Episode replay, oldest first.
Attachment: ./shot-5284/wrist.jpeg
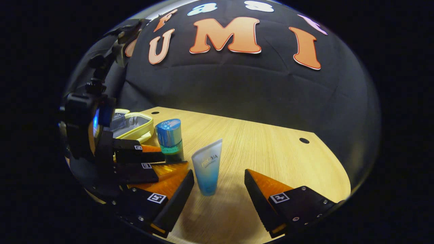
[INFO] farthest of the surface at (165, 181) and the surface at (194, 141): the surface at (194, 141)
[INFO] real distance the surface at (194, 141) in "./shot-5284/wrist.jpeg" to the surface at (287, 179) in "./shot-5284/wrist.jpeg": 30.9 centimeters
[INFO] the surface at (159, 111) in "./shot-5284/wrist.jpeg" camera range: 63.4 centimeters
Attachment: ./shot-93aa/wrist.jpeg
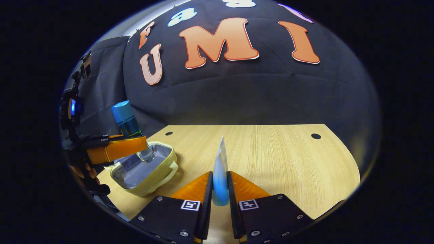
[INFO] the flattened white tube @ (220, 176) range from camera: 12.1 centimeters
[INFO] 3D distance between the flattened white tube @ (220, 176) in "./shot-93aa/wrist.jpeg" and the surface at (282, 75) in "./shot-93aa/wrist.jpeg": 49.1 centimeters
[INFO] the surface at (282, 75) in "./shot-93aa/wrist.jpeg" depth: 36.8 centimeters
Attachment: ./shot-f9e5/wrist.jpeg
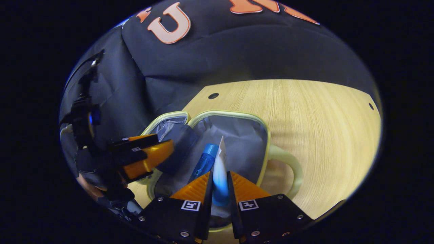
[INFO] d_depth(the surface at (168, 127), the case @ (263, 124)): 18.3 centimeters
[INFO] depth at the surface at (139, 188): 23.4 centimeters
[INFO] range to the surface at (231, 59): 39.1 centimeters
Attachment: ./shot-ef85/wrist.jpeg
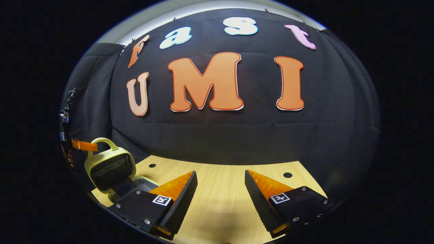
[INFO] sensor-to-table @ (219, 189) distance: 41.4 centimeters
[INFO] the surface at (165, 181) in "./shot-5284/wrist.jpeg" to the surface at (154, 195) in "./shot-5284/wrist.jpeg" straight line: 3.9 centimeters
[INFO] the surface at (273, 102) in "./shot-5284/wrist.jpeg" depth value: 45.8 centimeters
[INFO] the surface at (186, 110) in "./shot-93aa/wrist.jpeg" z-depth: 65.3 centimeters
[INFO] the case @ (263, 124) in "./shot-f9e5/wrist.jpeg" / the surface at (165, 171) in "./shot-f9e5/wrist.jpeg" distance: 27.6 centimeters
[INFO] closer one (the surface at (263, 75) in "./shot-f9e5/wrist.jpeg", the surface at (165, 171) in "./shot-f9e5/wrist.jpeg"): the surface at (165, 171) in "./shot-f9e5/wrist.jpeg"
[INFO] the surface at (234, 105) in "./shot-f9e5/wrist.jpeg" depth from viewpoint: 40.4 centimeters
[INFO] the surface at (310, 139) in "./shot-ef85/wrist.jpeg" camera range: 44.6 centimeters
